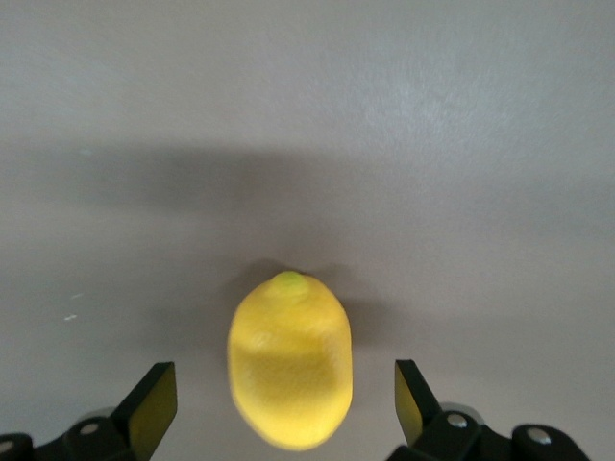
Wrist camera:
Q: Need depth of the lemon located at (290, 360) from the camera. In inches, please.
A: The depth is 6.4 inches.
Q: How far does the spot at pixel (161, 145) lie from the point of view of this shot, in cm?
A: Roughly 19.9 centimetres.
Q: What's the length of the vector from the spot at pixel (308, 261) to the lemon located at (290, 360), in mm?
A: I get 63 millimetres.
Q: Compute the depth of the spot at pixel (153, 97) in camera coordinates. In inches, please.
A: Maybe 7.6 inches.
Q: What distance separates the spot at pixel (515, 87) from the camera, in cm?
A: It's roughly 18.4 centimetres from the lens.
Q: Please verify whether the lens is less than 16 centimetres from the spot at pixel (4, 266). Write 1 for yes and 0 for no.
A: 0
